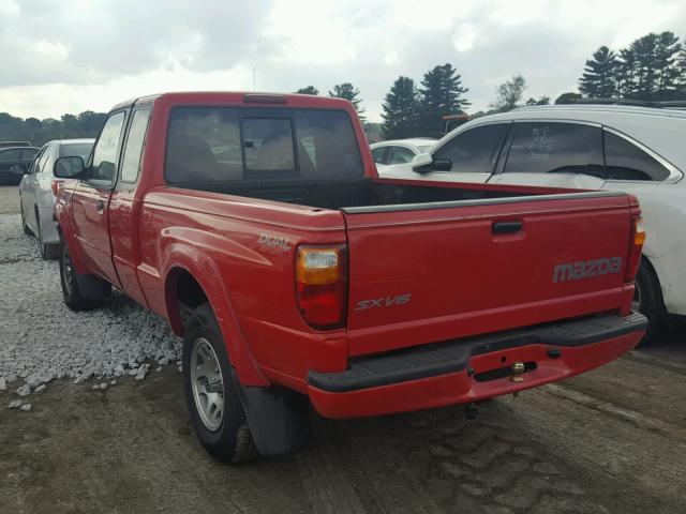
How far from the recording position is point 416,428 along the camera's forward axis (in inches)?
141

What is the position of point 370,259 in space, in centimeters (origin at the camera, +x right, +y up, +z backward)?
(11, -1, -240)

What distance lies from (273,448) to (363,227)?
3.66 feet

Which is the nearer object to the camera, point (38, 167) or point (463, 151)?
point (463, 151)

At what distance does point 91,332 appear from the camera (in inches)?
213

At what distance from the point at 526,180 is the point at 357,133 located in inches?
65.7

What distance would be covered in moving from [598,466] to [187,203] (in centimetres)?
252

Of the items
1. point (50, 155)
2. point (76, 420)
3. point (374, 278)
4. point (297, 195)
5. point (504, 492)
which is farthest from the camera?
point (50, 155)

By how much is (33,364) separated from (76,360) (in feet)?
0.99

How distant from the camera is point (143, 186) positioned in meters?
3.98

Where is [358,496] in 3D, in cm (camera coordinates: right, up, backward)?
(7, -112, -292)

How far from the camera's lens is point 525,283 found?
2811 mm

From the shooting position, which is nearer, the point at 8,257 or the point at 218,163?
the point at 218,163

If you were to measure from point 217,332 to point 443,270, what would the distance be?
117 centimetres

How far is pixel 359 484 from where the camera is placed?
302 cm

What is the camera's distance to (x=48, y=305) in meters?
6.33

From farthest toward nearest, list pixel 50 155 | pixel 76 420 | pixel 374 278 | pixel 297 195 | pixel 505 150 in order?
pixel 50 155 → pixel 505 150 → pixel 297 195 → pixel 76 420 → pixel 374 278

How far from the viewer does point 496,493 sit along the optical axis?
2906mm

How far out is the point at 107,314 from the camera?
6.01 m

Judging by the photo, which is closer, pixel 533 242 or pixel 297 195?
pixel 533 242

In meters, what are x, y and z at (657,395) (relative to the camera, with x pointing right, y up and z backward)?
(2.05, -0.90, -4.06)

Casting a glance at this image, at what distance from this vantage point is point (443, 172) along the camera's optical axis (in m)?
6.47

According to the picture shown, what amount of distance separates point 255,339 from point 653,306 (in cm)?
332
